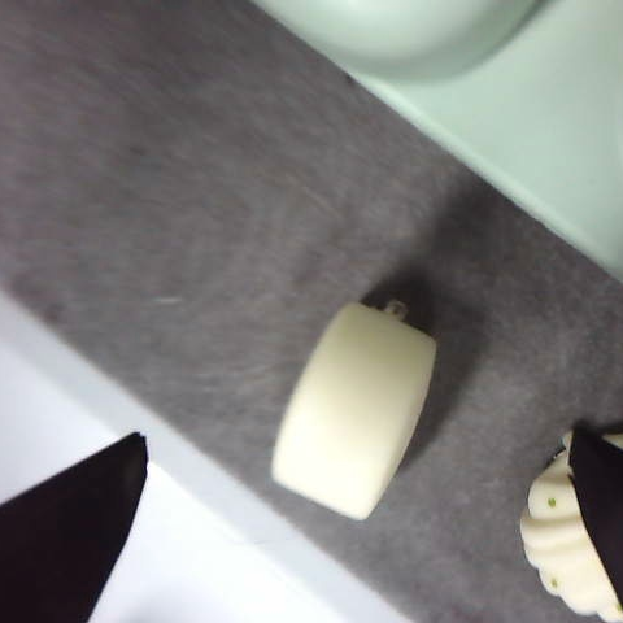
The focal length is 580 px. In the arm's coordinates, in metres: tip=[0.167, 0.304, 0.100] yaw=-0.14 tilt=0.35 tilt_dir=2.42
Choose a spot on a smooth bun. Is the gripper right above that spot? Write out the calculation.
Smooth bun: at (357, 408)
Where the gripper would land: (403, 391)
Gap right in the image ≈ -0.011 m
Gap up in the image ≈ -0.006 m
Image right, in the arm's axes = (cos(yaw), sin(yaw)) = (cos(-0.14), sin(-0.14)) = (0.990, -0.140)
Image up, in the arm's axes = (-sin(yaw), cos(yaw)) = (0.140, 0.990)
Move = gap right × image right + gap up × image up = -0.011 × (0.990, -0.140) + (-0.006) × (0.140, 0.990) = (-0.012, -0.004) m
Target = tip + move = (0.167, 0.304) + (-0.012, -0.004) = (0.155, 0.300) m
Distance to move = √((-0.012)² + (-0.004)²) = 0.013 m
Lined up (within 0.02 m)? 0.013 < 0.02, so yes
